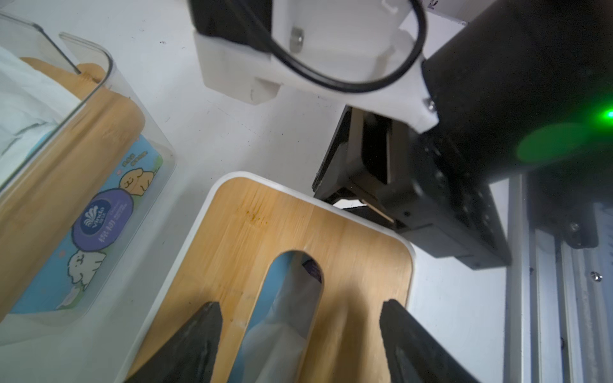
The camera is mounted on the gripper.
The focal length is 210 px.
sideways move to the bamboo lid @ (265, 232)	Left: 0.8 in
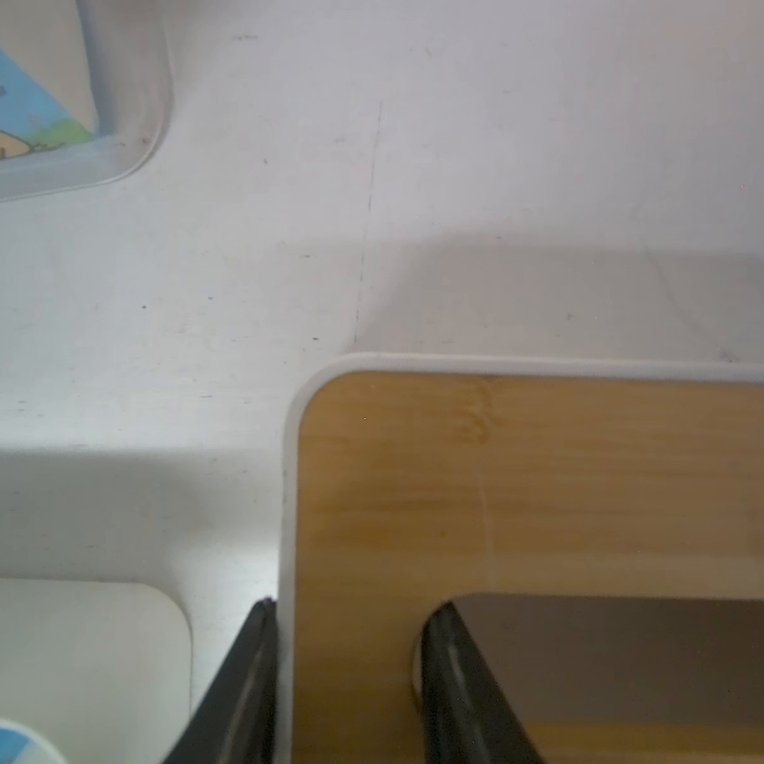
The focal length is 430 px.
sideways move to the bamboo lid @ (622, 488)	Right: 2.0 in
